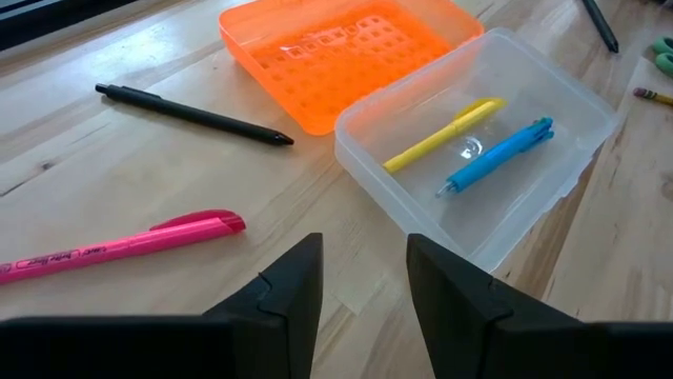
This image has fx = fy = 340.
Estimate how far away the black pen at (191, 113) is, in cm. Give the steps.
Physical size ≈ 14.6 cm
Edge pixels: (96, 86), (293, 142)
Apparent size = √((293 − 96)² + (142 − 86)²) = 205 px
Depth = focal length × physical size ÷ apparent size = 340 × 14.6 ÷ 205 = 24.2 cm
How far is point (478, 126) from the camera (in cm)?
29.2
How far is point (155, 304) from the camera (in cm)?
18.0
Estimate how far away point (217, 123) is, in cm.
24.2
